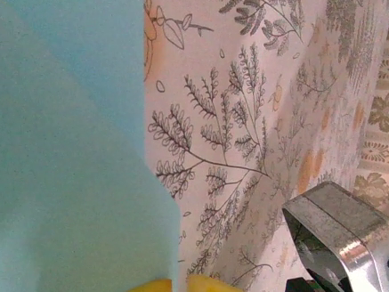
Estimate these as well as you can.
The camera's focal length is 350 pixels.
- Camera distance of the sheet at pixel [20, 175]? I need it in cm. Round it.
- From the viewpoint of this photo, the sheet at pixel [20, 175] is 6 centimetres away.
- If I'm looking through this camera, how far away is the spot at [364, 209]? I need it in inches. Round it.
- The distance from the camera to the spot at [364, 209] is 5 inches.
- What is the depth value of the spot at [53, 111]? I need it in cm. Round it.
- Measured from the camera, the spot at [53, 111] is 7 centimetres away.
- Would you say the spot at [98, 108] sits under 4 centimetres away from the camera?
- no
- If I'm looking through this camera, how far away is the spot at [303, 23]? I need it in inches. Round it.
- The distance from the camera to the spot at [303, 23] is 8 inches.
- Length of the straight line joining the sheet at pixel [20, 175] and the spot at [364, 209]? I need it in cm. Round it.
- Straight-line distance, the sheet at pixel [20, 175] to the spot at [364, 209]: 11 centimetres.
